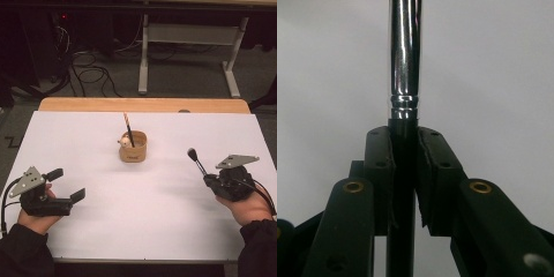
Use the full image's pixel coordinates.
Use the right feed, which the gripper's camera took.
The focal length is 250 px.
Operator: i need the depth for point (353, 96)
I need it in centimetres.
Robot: 18.7 centimetres
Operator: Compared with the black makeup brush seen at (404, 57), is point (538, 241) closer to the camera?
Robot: yep
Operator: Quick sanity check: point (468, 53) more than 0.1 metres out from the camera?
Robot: yep
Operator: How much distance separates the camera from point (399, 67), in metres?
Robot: 0.080 metres
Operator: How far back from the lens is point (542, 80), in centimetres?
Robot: 22.8 centimetres
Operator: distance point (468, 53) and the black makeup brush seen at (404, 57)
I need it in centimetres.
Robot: 16.2 centimetres
